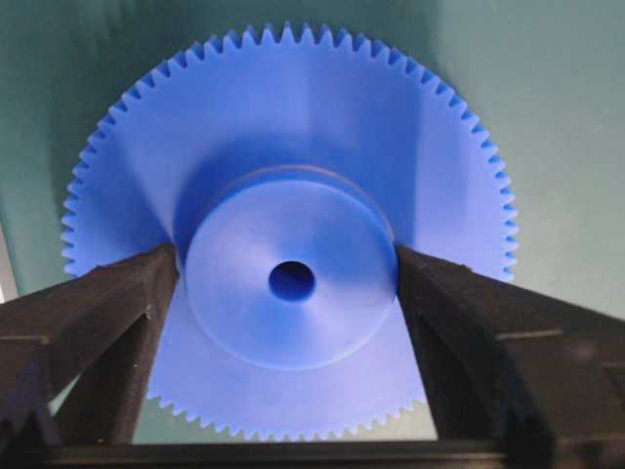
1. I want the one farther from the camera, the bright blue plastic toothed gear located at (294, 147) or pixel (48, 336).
the bright blue plastic toothed gear located at (294, 147)
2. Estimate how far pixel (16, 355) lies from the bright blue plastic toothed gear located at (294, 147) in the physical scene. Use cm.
8.8 cm
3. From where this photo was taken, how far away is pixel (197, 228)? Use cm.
15.7 cm
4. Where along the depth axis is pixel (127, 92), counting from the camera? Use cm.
15.5 cm
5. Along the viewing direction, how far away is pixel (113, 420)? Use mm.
126 mm
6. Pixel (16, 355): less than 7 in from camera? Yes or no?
yes
